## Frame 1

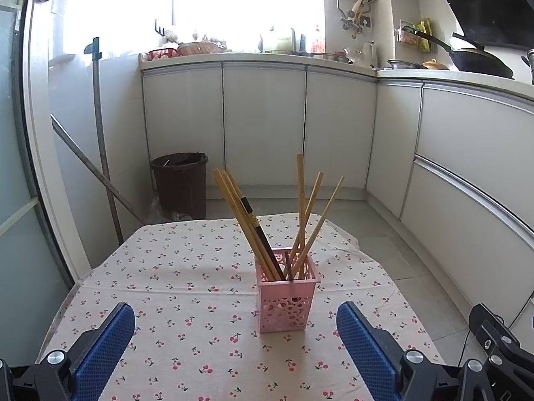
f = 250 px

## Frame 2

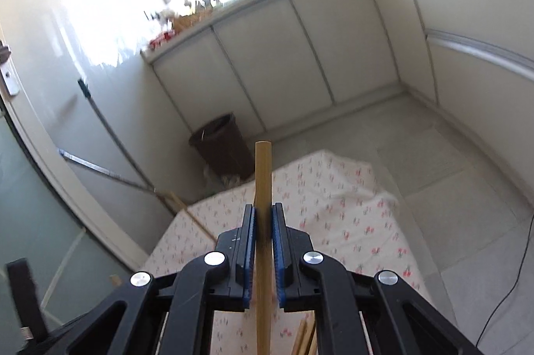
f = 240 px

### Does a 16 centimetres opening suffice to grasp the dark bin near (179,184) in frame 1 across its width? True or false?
false

